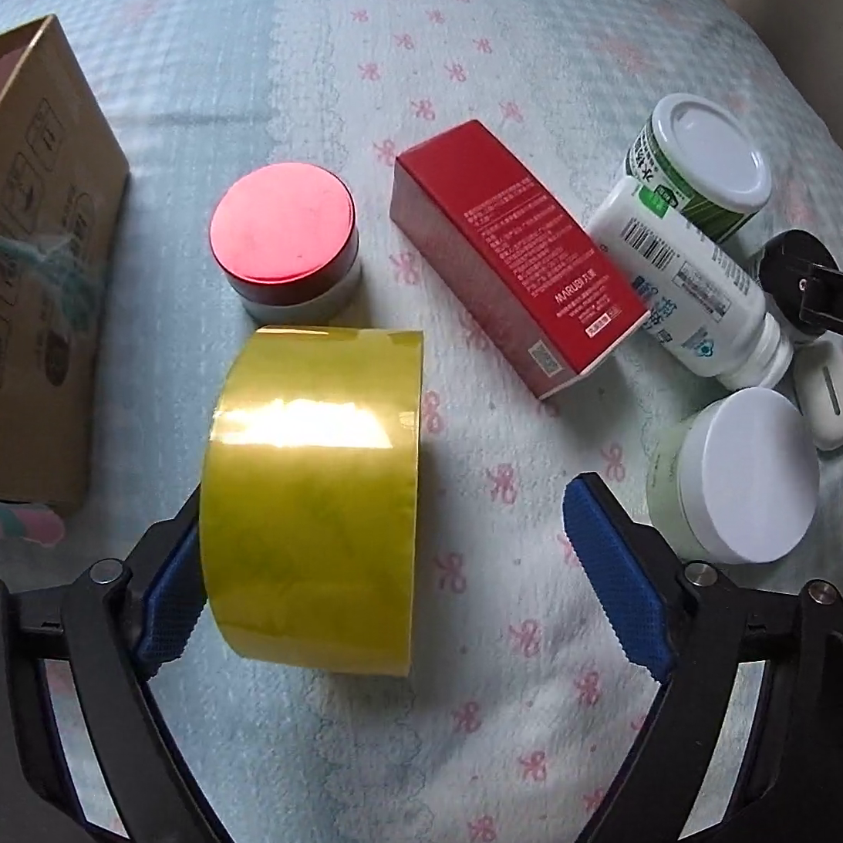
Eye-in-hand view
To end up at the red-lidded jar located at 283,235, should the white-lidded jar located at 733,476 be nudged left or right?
left
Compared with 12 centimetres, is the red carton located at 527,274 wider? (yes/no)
no
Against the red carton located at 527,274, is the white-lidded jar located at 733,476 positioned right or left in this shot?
right
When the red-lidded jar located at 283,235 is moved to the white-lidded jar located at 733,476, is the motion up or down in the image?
down
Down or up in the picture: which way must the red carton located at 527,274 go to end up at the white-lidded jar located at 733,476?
down
